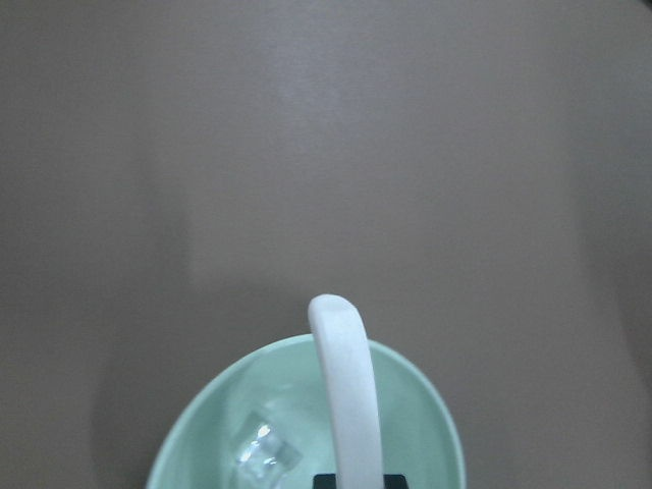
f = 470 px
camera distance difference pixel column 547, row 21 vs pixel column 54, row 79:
108 mm.
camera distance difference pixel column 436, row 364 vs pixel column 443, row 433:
63 mm.
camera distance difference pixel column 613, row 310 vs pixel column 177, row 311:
84 mm.
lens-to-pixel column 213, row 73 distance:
265 mm.
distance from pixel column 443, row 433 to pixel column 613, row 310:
184 mm.
